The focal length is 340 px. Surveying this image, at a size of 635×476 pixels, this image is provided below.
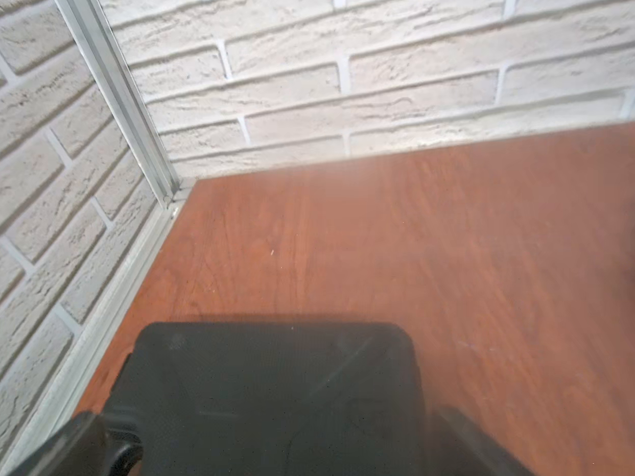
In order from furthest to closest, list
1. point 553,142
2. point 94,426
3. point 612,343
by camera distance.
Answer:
1. point 553,142
2. point 612,343
3. point 94,426

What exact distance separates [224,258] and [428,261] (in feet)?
0.698

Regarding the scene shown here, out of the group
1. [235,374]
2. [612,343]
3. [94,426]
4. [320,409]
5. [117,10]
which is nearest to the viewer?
[94,426]

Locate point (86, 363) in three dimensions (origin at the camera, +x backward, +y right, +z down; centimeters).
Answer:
(-32.6, -23.7, 12.1)

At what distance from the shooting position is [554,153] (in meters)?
0.422

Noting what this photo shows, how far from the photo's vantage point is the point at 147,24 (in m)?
0.386

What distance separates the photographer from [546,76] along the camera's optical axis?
0.435 metres

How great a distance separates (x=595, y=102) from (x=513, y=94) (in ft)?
0.317

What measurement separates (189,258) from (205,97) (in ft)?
0.695

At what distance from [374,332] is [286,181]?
304 mm

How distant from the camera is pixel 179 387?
0.667 feet

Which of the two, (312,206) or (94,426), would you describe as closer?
(94,426)

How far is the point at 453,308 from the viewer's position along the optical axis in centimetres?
29.6

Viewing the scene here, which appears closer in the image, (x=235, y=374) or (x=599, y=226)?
(x=235, y=374)

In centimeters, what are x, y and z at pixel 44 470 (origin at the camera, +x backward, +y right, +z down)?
(-6.5, -5.6, 4.5)

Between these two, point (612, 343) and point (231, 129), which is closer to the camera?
point (612, 343)

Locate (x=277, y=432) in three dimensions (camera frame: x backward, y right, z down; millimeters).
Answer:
(-181, -22, 94)

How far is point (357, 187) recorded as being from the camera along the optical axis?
441 millimetres

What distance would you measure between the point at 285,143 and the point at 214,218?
0.147 metres

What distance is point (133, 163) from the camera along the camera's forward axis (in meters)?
0.456

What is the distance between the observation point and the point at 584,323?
10.85 inches

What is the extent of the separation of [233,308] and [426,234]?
0.664 feet

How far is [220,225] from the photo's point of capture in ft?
1.402
